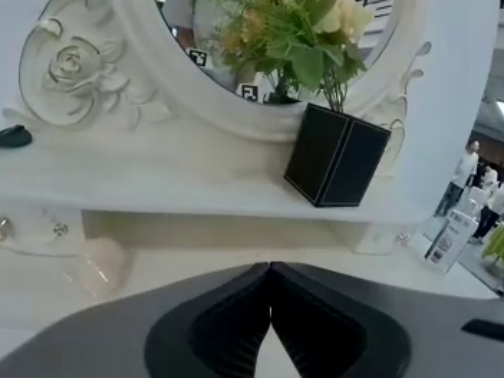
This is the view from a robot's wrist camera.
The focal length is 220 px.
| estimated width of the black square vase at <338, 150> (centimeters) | 11.3 |
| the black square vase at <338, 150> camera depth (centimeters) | 24.1 |
